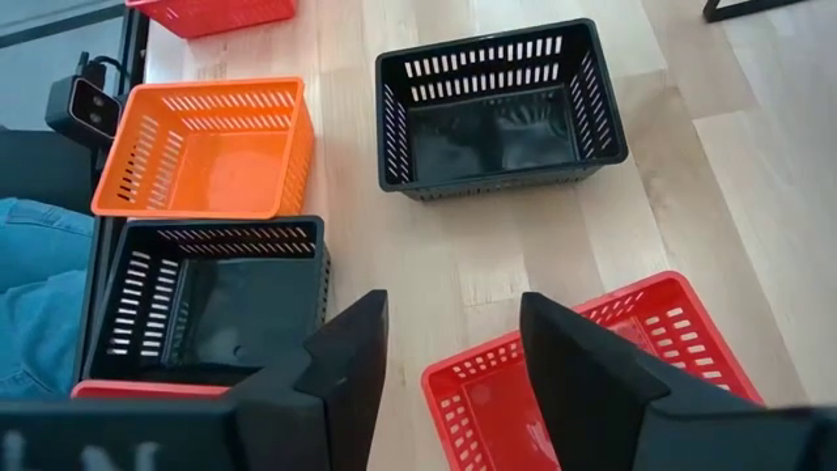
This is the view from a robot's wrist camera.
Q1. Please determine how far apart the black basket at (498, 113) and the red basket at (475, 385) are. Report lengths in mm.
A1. Around 213mm.

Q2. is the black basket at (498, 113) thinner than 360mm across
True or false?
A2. True.

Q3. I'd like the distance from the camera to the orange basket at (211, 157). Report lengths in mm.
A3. It's roughly 388mm from the lens.

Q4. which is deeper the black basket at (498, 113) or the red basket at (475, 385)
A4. The black basket is further away.

